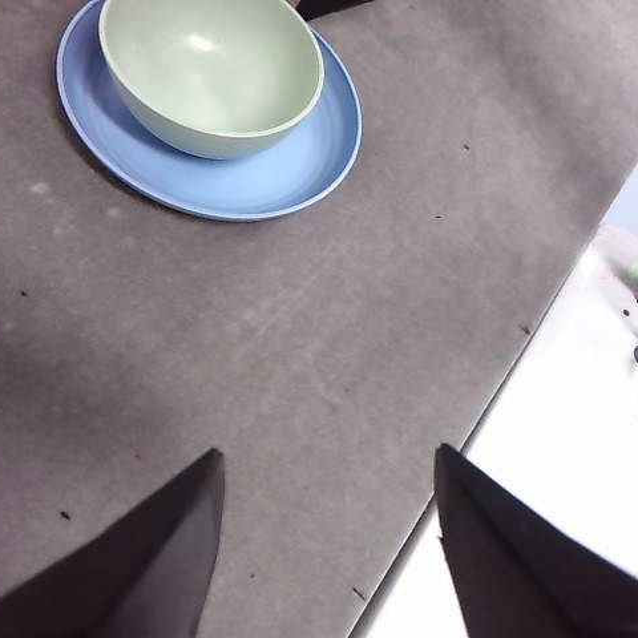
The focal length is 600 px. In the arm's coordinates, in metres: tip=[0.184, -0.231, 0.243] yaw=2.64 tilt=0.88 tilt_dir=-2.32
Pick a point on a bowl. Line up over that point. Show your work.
Bowl: pixel (219, 76)
Where the gripper would land: (215, 574)
Offset right in the image ≈ -0.026 m
Offset up in the image ≈ 0.331 m
Image right, in the arm's axes = (cos(yaw), sin(yaw)) = (cos(2.64), sin(2.64)) = (-0.877, 0.481)
Image up, in the arm's axes = (-sin(yaw), cos(yaw)) = (-0.481, -0.877)
Move = offset right × image right + offset up × image up = -0.026 × (-0.877, 0.481) + 0.331 × (-0.481, -0.877) = (-0.136, -0.303) m
Goal = tip + move = (0.184, -0.231) + (-0.136, -0.303) = (0.048, -0.534) m
Distance to move = √((-0.136)² + (-0.303)²) = 0.332 m
Lined up before the move (within 0.02 m)? 0.332 ≥ 0.02, so no
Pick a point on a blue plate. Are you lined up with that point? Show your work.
Blue plate: pixel (266, 185)
Where the gripper would land: (215, 574)
Offset right in the image ≈ 0.012 m
Offset up in the image ≈ 0.244 m
Image right, in the arm's axes = (cos(yaw), sin(yaw)) = (cos(2.64), sin(2.64)) = (-0.877, 0.481)
Image up, in the arm's axes = (-sin(yaw), cos(yaw)) = (-0.481, -0.877)
Move = offset right × image right + offset up × image up = 0.012 × (-0.877, 0.481) + 0.244 × (-0.481, -0.877) = (-0.128, -0.208) m
Goal = tip + move = (0.184, -0.231) + (-0.128, -0.208) = (0.056, -0.439) m
Distance to move = √((-0.128)² + (-0.208)²) = 0.244 m
Lined up (within 0.02 m)? 0.244 ≥ 0.02, so no
